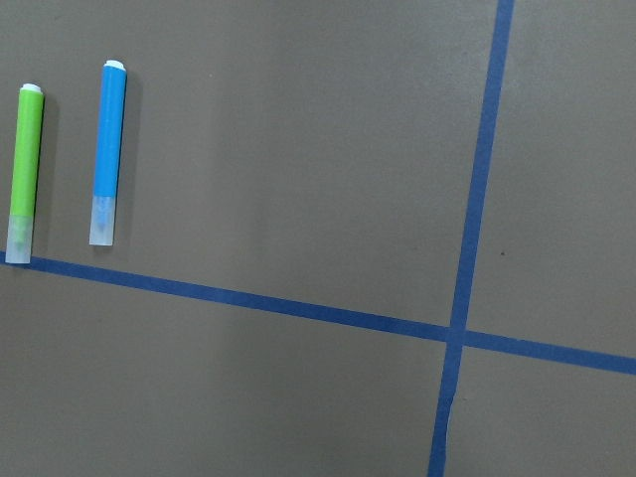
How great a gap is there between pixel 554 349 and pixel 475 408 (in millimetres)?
62

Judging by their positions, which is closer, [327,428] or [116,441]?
[327,428]

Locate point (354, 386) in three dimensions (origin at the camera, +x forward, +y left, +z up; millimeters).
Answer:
(304, -24, -99)

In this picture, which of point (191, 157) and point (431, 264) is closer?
point (431, 264)

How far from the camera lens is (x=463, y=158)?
0.298m

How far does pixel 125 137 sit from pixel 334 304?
0.195 meters

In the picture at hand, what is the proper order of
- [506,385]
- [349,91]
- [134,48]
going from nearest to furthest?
[506,385] < [349,91] < [134,48]

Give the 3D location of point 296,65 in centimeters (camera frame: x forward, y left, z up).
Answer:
(31.8, 1.5, 11.9)

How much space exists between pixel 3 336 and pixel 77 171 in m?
0.137

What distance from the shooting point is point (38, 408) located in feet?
1.109

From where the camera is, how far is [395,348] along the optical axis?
11.83 inches

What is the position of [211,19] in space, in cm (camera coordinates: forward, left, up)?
(33.0, 7.7, 15.7)

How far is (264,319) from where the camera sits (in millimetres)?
315

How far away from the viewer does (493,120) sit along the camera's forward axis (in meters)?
0.296

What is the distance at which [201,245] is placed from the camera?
32.4cm

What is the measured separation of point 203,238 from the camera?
0.324m

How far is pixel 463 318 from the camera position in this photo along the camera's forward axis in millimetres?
295

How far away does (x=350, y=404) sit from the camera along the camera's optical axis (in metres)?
0.303

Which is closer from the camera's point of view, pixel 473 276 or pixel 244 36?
pixel 473 276

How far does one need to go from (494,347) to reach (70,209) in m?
0.314

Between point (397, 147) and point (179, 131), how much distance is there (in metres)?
0.155

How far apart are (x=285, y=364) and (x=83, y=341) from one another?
151 millimetres

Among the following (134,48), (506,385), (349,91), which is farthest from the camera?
(134,48)
